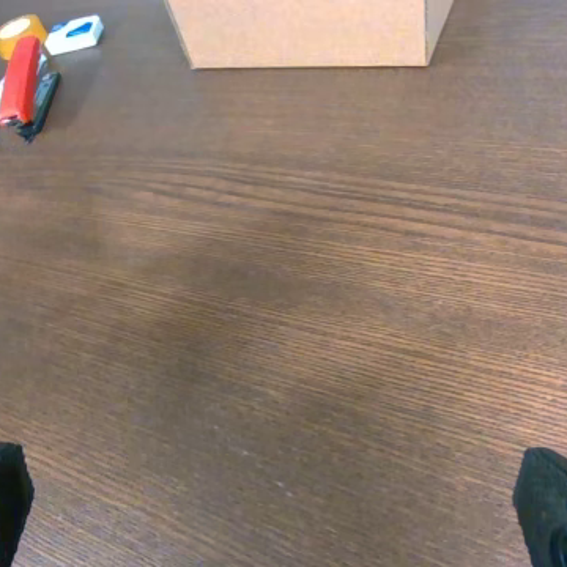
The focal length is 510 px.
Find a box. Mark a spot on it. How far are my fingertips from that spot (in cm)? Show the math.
Where the fingertips would meet: pixel (273, 469), depth ≈ 9.5 cm
Box: pixel (235, 32), depth ≈ 37.9 cm
Ahead = object depth − fingertip depth = 37.9 − 9.5 = 28.4 cm
Right of the fingertips ≈ -2.9 cm
Down from the fingertips ≈ -22.1 cm
Distance = √(ahead² + right² + down²) = √(28.4² + (-2.9)² + (-22.1)²) = 36.1 cm
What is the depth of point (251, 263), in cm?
27.9
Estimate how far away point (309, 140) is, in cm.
33.0
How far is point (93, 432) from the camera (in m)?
0.242
